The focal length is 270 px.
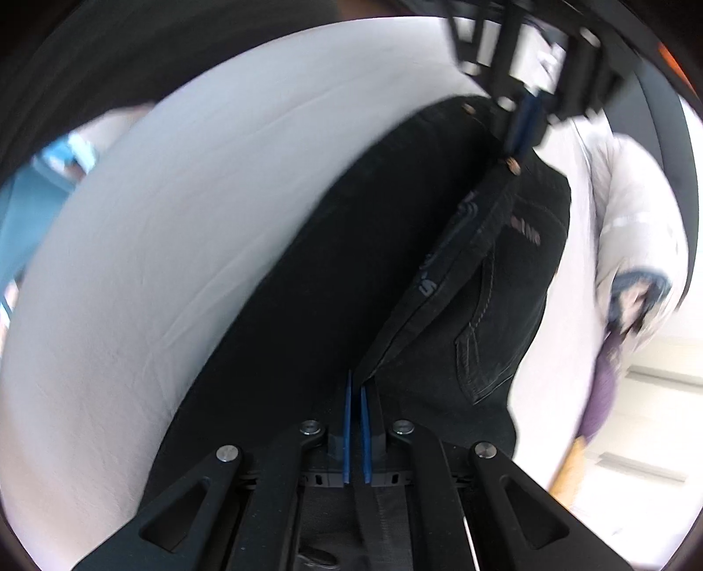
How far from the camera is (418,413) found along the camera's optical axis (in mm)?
131

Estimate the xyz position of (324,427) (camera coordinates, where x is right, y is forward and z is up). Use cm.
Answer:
(-0.8, 7.9, -4.0)

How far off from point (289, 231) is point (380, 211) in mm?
43

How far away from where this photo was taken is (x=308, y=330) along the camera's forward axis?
0.346ft

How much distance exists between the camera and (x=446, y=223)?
0.13 m

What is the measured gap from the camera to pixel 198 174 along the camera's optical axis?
0.256 feet

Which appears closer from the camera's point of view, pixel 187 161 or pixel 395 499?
pixel 187 161

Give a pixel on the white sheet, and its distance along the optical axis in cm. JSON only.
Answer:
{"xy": [175, 229], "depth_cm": 7.7}

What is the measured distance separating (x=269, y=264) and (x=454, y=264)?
89 mm

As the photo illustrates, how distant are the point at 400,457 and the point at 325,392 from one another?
49 millimetres

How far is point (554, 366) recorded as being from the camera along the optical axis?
1.020ft

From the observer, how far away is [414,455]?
0.06 m

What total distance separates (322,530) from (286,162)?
0.573 ft

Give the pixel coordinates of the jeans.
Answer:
(496,281)

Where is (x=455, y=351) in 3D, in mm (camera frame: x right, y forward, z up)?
(61, 146, -29)

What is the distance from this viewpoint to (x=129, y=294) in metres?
0.07

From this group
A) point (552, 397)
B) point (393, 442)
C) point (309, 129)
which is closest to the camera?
point (393, 442)

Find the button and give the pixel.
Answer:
(512, 166)

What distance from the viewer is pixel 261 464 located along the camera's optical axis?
0.06m

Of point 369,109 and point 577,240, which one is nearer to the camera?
point 369,109
